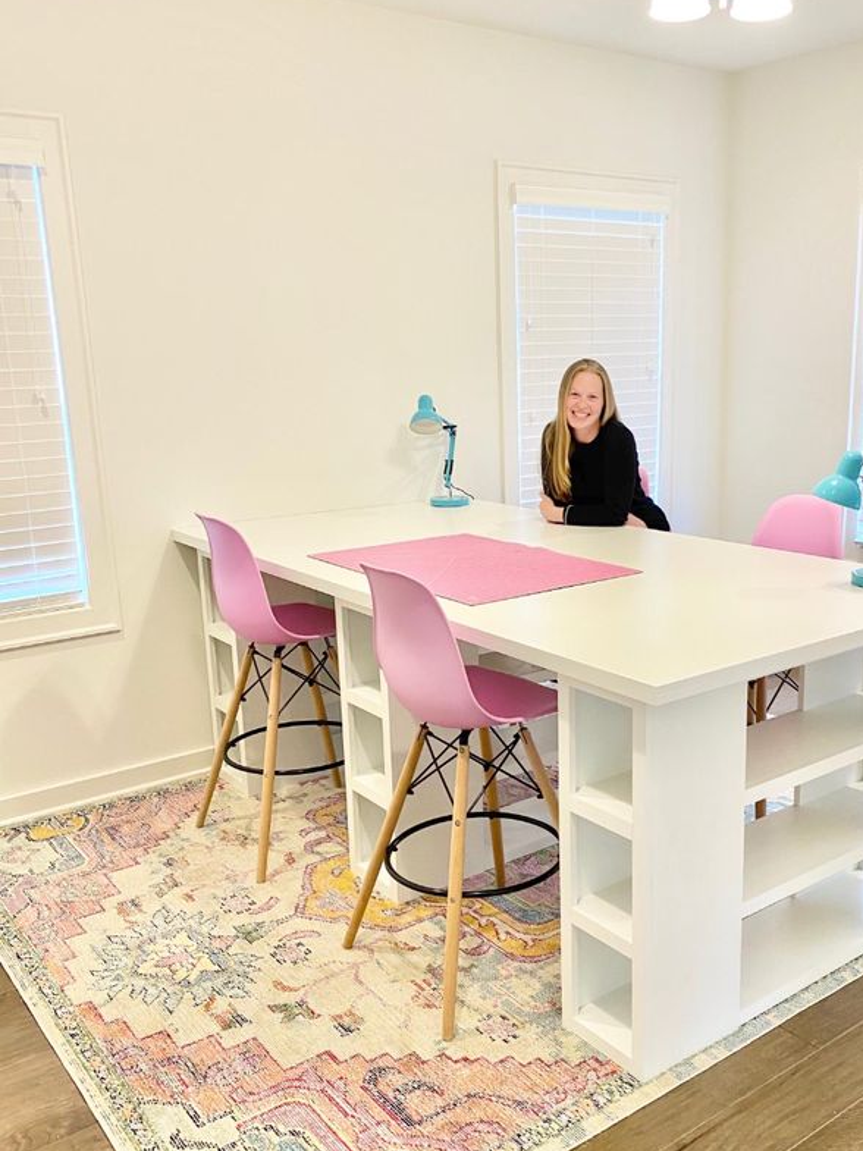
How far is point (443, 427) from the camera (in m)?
3.947
